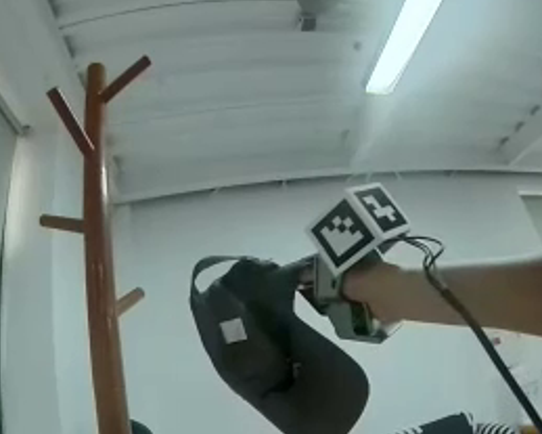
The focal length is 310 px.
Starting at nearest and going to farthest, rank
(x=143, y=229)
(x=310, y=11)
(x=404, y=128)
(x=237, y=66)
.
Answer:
(x=310, y=11) → (x=237, y=66) → (x=143, y=229) → (x=404, y=128)

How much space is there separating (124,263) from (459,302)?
2562 mm

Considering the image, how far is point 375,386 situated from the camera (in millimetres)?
2241

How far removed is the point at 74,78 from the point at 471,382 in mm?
3785

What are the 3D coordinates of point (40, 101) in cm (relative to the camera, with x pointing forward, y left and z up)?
(151.3, 124.1, 72.3)

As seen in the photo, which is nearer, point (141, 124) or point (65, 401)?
point (65, 401)

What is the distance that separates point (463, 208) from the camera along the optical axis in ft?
10.740

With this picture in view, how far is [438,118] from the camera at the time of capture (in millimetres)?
3003

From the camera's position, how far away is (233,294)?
0.417 metres

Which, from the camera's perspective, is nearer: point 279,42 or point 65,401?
point 65,401

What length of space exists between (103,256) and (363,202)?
0.934 feet

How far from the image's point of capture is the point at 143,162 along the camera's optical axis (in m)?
2.630

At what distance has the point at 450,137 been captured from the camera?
3299 mm

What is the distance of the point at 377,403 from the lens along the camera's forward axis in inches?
85.72

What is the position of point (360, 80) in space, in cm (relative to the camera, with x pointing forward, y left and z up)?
(243.3, -68.7, 103.7)

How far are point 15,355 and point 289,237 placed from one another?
2.202 meters

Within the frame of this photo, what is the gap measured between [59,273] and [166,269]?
1283 mm

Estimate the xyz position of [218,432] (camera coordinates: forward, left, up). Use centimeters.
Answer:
(188.6, 33.3, -153.0)

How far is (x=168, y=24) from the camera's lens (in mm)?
1717

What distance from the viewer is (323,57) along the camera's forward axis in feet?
7.190

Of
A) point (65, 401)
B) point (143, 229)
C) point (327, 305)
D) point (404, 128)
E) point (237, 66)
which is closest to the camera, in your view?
point (327, 305)

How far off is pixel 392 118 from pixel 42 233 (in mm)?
2866

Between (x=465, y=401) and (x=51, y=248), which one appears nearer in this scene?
(x=51, y=248)
